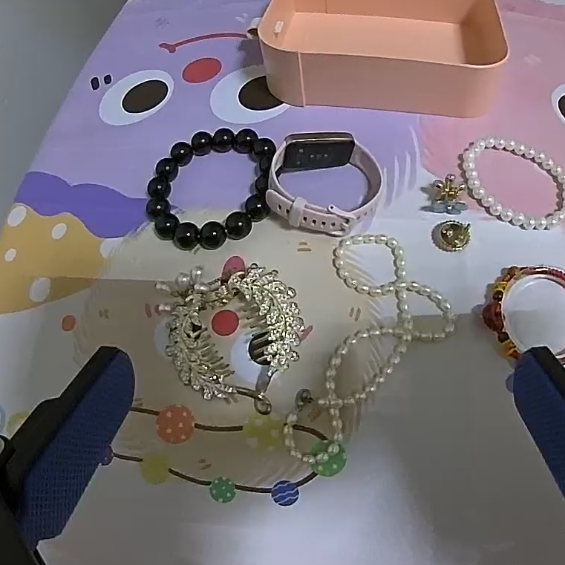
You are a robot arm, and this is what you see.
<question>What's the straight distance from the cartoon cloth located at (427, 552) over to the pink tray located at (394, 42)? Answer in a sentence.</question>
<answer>It comes to 35.6 cm.</answer>
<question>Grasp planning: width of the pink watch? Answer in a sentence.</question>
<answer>I'd estimate 7.0 cm.</answer>
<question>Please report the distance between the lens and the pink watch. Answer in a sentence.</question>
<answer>The depth is 27.0 cm.</answer>
